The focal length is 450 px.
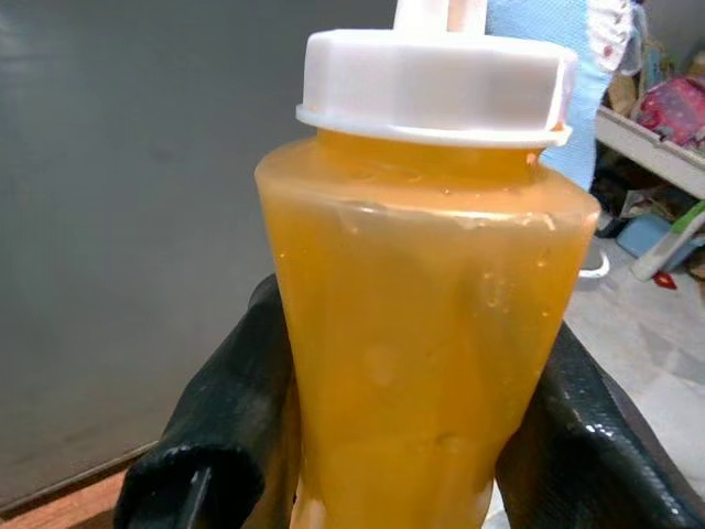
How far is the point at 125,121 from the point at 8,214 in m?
0.095

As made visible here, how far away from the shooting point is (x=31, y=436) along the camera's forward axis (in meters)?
0.439

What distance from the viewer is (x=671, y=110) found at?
127.0 cm

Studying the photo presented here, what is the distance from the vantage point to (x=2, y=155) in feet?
0.855

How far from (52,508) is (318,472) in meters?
0.636

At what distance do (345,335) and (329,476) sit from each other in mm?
27

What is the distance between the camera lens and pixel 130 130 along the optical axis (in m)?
0.293

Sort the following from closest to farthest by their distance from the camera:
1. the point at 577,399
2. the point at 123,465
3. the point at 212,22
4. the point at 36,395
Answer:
the point at 577,399, the point at 212,22, the point at 36,395, the point at 123,465

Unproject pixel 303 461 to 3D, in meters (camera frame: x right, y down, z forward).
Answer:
(-0.008, 0.033, 0.072)

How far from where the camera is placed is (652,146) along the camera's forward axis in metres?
1.287

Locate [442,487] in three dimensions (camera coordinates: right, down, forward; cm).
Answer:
(1.4, 3.5, 6.7)

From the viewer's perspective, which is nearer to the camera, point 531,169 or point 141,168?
point 531,169

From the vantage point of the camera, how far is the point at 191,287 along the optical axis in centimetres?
42.0

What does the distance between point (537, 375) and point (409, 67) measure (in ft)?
0.144

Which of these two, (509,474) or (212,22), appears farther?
(212,22)

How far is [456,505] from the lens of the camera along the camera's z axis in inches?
2.76

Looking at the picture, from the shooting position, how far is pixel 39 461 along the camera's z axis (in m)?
0.472
